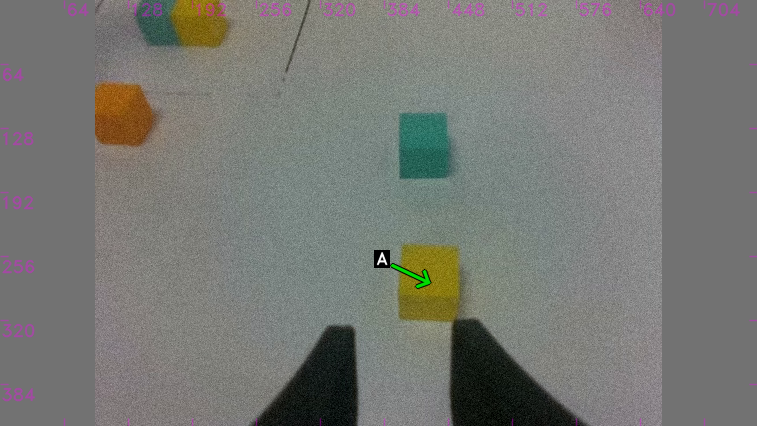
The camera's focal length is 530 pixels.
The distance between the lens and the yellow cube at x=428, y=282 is 13.4in.
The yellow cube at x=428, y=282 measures 1.5in across.
